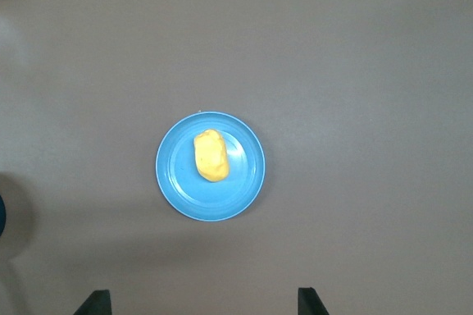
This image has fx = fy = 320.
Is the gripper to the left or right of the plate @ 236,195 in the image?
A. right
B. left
B.
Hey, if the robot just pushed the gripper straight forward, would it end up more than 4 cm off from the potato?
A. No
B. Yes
B.
